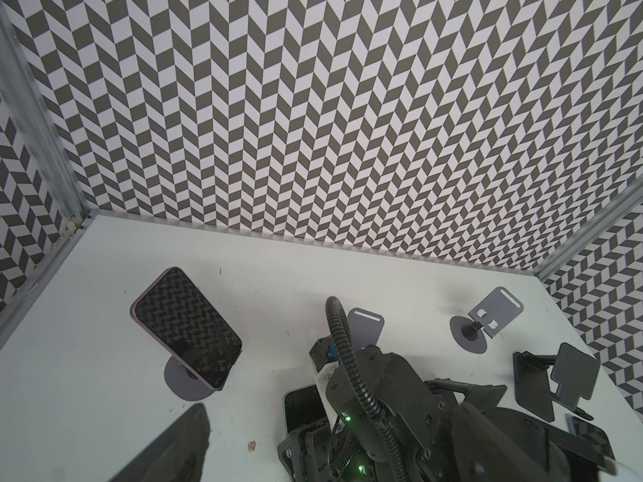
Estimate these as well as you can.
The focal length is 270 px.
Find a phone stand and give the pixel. (365, 326)
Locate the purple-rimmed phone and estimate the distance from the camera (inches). (187, 325), 12.6 in
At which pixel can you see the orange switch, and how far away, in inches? I can't see the orange switch here.
